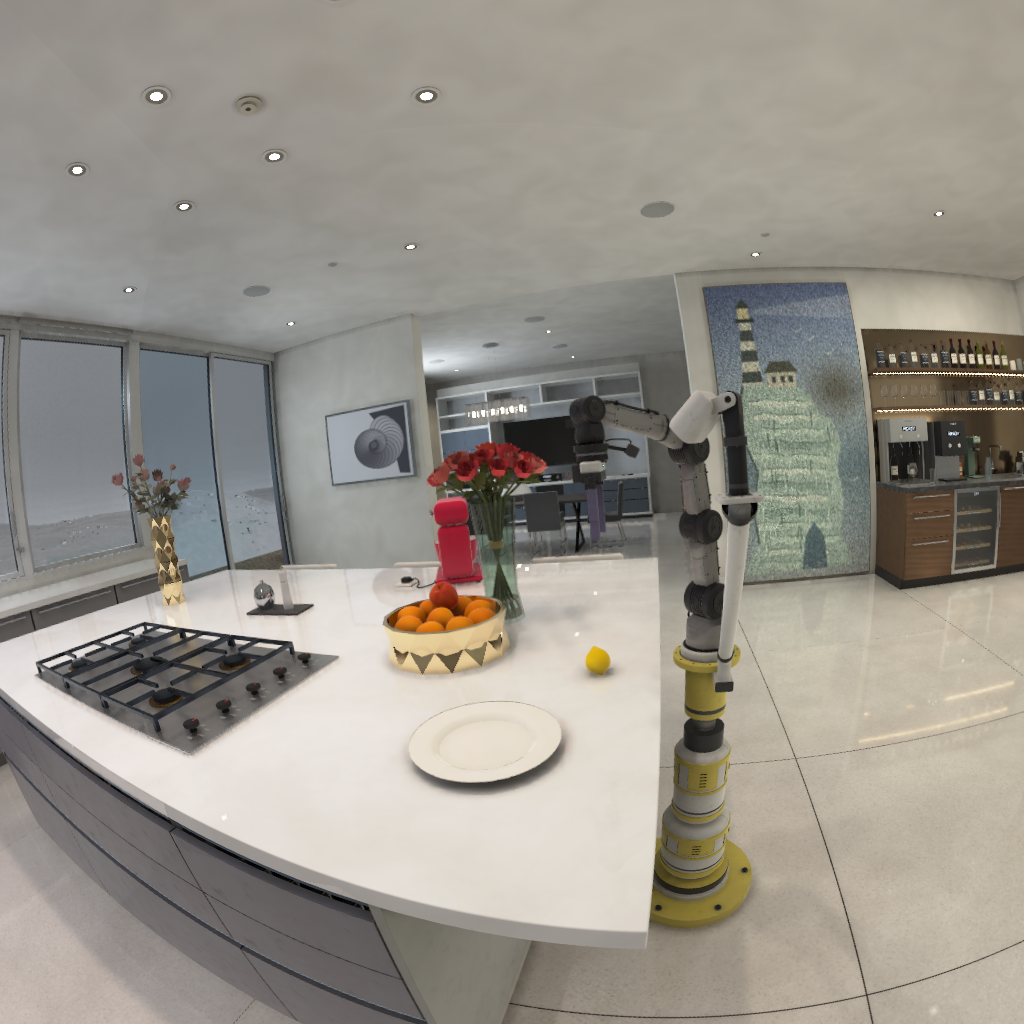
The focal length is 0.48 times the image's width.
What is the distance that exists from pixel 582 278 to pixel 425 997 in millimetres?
4852

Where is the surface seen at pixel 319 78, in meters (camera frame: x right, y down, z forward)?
(-0.765, -1.722, 1.327)

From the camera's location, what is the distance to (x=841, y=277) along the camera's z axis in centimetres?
368.8

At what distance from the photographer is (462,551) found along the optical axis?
78.32 inches

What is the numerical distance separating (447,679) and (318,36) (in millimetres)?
2165

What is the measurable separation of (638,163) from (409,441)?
11.334 feet

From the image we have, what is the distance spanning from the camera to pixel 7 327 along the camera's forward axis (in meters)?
2.151

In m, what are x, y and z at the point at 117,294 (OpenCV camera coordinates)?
(-2.970, -1.637, 2.641)

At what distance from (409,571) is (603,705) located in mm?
1614

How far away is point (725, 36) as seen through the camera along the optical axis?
1.171 m

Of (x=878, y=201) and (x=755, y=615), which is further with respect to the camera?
(x=755, y=615)

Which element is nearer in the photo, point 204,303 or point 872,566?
point 204,303

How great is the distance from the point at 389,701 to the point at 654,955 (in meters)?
1.090

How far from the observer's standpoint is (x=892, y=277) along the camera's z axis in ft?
11.520

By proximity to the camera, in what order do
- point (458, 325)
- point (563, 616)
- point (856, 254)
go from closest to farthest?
point (563, 616) < point (856, 254) < point (458, 325)

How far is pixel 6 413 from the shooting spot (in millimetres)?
2250

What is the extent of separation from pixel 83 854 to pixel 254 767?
48.67 inches

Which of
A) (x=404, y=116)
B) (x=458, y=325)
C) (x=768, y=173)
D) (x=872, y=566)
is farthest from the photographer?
(x=458, y=325)

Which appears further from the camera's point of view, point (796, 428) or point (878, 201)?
point (796, 428)

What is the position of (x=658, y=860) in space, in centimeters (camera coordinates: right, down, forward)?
(47.0, 111.9, 127.0)

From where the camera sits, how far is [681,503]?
9699 millimetres

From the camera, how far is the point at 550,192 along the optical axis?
260.7 cm

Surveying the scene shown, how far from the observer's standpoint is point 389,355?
4.936 metres
